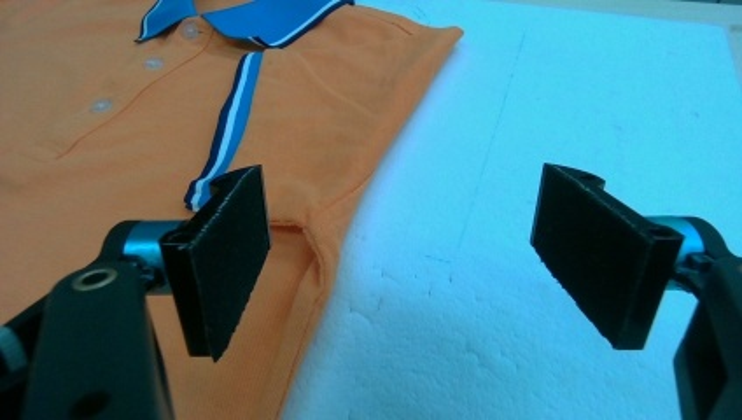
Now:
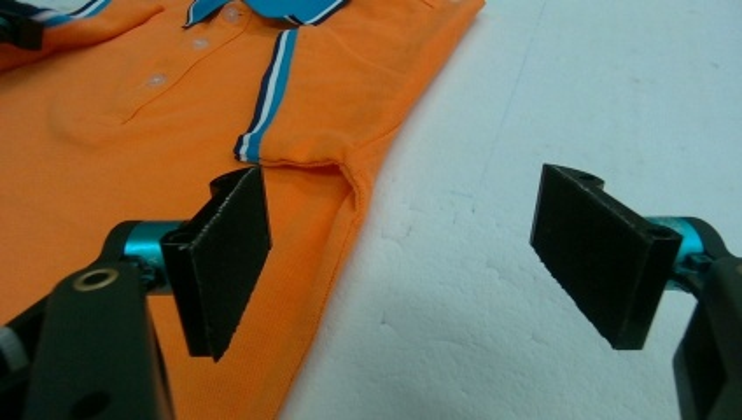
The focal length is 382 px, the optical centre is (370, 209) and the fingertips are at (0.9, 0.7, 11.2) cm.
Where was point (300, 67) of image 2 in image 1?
[263, 98]
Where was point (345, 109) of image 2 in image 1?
[312, 153]
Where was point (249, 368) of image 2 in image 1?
out of view
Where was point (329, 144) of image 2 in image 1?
[292, 199]
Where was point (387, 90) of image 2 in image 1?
[358, 132]
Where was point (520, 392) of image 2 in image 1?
out of view
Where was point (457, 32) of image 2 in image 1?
[434, 65]
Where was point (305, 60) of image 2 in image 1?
[269, 90]
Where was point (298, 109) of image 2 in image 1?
[260, 150]
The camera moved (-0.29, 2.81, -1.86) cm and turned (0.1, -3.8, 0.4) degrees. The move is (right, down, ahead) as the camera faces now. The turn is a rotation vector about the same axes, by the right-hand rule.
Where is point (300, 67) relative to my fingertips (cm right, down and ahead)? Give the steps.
Match in image 1: (263, 98)
Lens distortion: small
Without the rotation = (263, 98) rotated by (-0.1, 3.8, -0.4) degrees = (289, 101)
Parallax in y = 101 - 67 = 34 px
Pixels from centre = 101 - 209 = -108 px
Depth = (focal length * move down - pixels from centre * move ahead) / parallax = (382 * 2.81 - (-108) * (-1.86)) / 34 = (1073.42 - 200.88) / 34 = 872.54 / 34 = 25.7 cm
Right of the camera = (x - centre x) * depth / focal length = (300 - 370) * 25.7 / 382 = -4.7 cm
Down from the camera = (y - centre y) * depth / focal length = (67 - 209) * 25.7 / 382 = -9.6 cm
Offset = (right, down, depth) - fingertips = (-4.7, -9.6, 25.7) - (0.9, 0.7, 11.2) = (-5.6, -10.3, 14.5) cm
Between the fingers? no
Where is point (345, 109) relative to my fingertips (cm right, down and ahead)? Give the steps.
Match in image 1: (312, 153)
Lens distortion: small
Without the rotation = (312, 153) rotated by (-0.1, 3.8, -0.4) degrees = (337, 154)
Parallax in y = 154 - 109 = 45 px
Pixels from centre = 154 - 209 = -55 px
Depth = (focal length * move down - pixels from centre * move ahead) / parallax = (382 * 2.81 - (-55) * (-1.86)) / 45 = (1073.42 - 102.3) / 45 = 971.12 / 45 = 21.6 cm
Right of the camera = (x - centre x) * depth / focal length = (345 - 370) * 21.6 / 382 = -1.4 cm
Down from the camera = (y - centre y) * depth / focal length = (109 - 209) * 21.6 / 382 = -5.7 cm
Offset = (right, down, depth) - fingertips = (-1.4, -5.7, 21.6) - (0.9, 0.7, 11.2) = (-2.3, -6.4, 10.4) cm
Between the fingers? no
